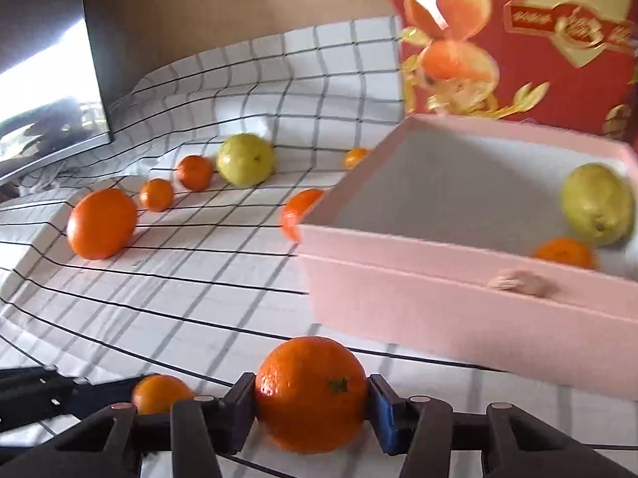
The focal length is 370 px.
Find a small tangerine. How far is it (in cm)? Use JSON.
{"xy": [564, 253], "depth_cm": 16.6}
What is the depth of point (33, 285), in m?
0.350
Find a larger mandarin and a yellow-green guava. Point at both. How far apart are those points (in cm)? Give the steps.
Larger mandarin: pixel (310, 392), depth ≈ 11.7 cm
Yellow-green guava: pixel (598, 205), depth ≈ 18.9 cm
Gap in the image plane ≈ 21.2 cm
Depth gap = 18.9 − 11.7 = 7.2 cm
Distance = √(gap in the image plane² + depth gap²) = √(21.2² + 7.2²) = 22.4 cm
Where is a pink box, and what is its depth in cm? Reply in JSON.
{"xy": [496, 327], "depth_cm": 15.2}
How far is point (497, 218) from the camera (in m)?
0.267
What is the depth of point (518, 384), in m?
0.160
